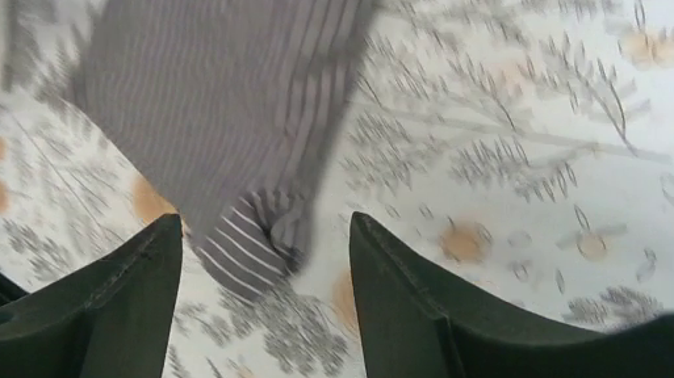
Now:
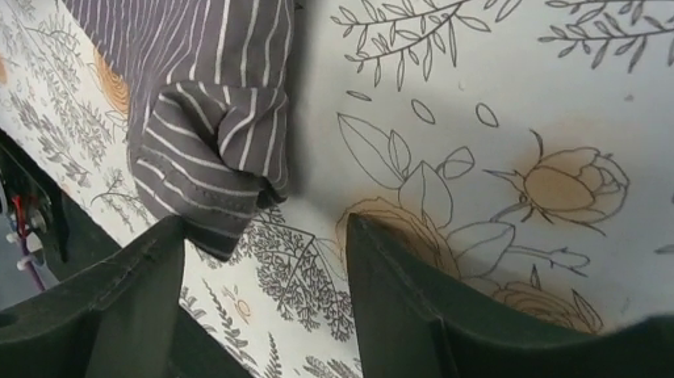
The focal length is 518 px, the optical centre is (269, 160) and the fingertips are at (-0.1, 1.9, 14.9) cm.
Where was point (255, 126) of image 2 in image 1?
[297, 219]
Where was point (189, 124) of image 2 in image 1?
[255, 217]
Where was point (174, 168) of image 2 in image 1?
[234, 246]
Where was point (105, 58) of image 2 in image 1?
[153, 188]
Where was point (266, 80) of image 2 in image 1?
[307, 193]
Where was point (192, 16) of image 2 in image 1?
[263, 156]
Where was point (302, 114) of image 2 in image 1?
[315, 217]
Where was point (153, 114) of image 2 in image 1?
[231, 209]
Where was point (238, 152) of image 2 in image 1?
[291, 234]
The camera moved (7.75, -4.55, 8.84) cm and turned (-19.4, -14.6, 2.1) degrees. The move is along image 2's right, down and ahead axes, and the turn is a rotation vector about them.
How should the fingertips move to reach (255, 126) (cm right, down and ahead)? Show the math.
Match in image 1: (297, 219)
Lens distortion: small
With the camera's turn undone = (297, 219) rotated by (19.4, 14.6, -2.1) degrees = (437, 35)
Parallax in x = 437 - 255 = 182 px
Pixels from centre = 437 - 269 = 168 px
Depth = (focal length * move right - pixels from centre * move ahead) / parallax = (518 * 7.75 - 168 * 8.84) / 182 = (4014.5 - 1485.12) / 182 = 2529.38 / 182 = 13.9 cm
Right of the camera = (x - centre x) * depth / focal length = (255 - 269) * 13.9 / 518 = -0.4 cm
Down from the camera = (y - centre y) * depth / focal length = (126 - 160) * 13.9 / 518 = -0.9 cm
Offset = (right, down, depth) - fingertips = (-0.4, -0.9, 13.9) - (-0.1, 1.9, 14.9) = (-0.3, -2.8, -1.0) cm
If I closed now, would that point be between the fingertips? no
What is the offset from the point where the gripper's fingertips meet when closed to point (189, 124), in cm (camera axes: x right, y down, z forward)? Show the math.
Match in image 1: (255, 217)
Lens distortion: small
With the camera's turn undone = (255, 217) rotated by (19.4, 14.6, -2.1) degrees = (390, 35)
Parallax in x = 390 - 189 = 201 px
Pixels from centre = 390 - 269 = 121 px
Depth = (focal length * move right - pixels from centre * move ahead) / parallax = (518 * 7.75 - 121 * 8.84) / 201 = (4014.5 - 1069.64) / 201 = 2944.86 / 201 = 14.7 cm
Right of the camera = (x - centre x) * depth / focal length = (189 - 269) * 14.7 / 518 = -2.3 cm
Down from the camera = (y - centre y) * depth / focal length = (124 - 160) * 14.7 / 518 = -1.0 cm
Offset = (right, down, depth) - fingertips = (-2.3, -1.0, 14.7) - (-0.1, 1.9, 14.9) = (-2.2, -2.9, -0.2) cm
If I closed now, would that point be between the fingertips? no
